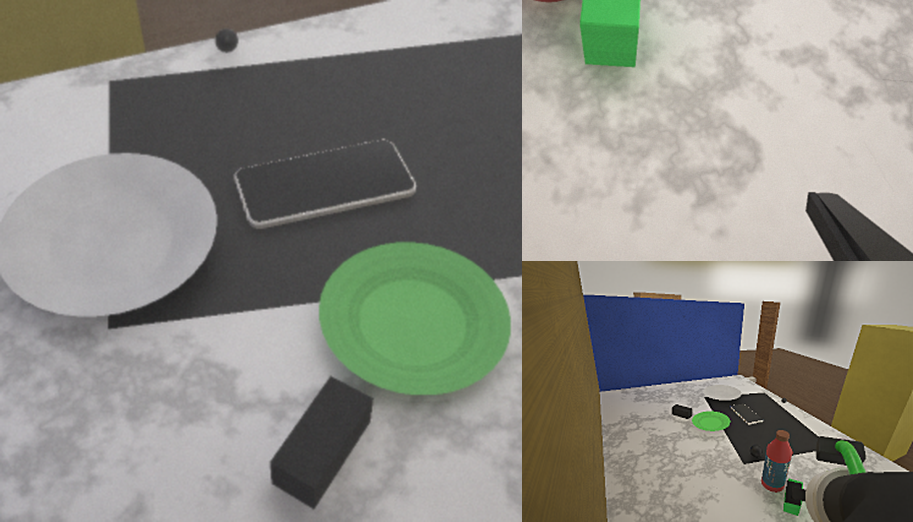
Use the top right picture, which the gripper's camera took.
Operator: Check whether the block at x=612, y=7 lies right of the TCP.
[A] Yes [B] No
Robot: B
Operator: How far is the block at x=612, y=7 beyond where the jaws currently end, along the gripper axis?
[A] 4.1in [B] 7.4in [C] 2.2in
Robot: B
